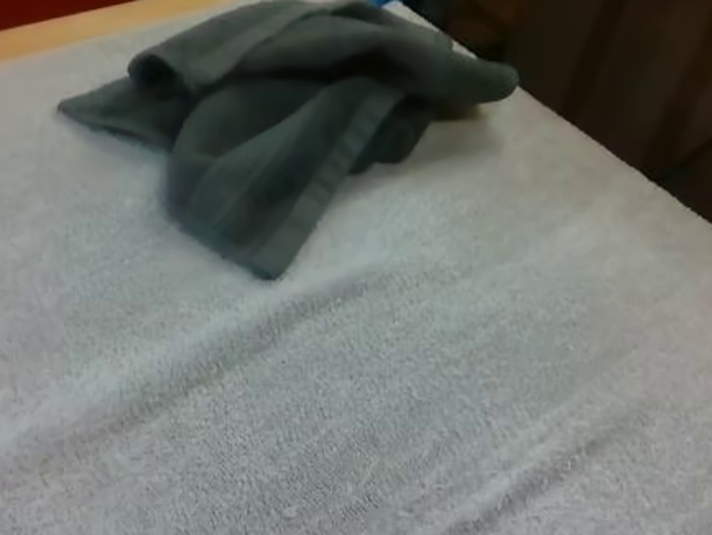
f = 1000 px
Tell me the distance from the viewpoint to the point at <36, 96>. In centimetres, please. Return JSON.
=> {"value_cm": 57.0}
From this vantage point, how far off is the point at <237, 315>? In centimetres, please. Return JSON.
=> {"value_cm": 48.4}
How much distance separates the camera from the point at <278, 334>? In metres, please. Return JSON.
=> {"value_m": 0.480}
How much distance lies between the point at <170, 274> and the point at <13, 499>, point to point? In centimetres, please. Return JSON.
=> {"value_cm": 12.8}
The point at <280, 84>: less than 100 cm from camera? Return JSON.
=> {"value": true}
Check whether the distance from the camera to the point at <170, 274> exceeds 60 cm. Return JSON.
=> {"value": false}
